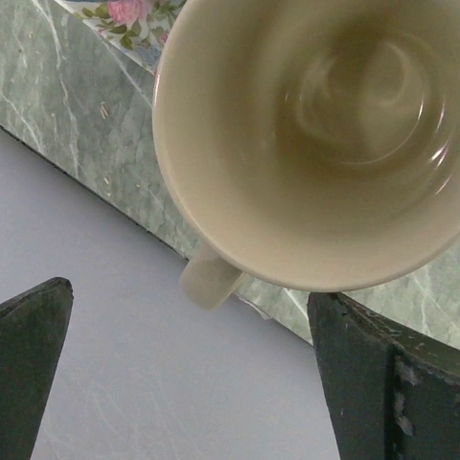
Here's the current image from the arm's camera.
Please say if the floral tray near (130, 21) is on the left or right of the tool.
left
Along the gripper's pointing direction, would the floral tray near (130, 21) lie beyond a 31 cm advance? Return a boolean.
False
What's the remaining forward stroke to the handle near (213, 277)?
That'd be 0.7 cm.
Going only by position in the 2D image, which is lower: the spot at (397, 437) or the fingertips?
The spot at (397, 437) is lower in the 2D image.
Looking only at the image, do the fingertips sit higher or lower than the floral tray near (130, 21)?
The fingertips are lower in the image.
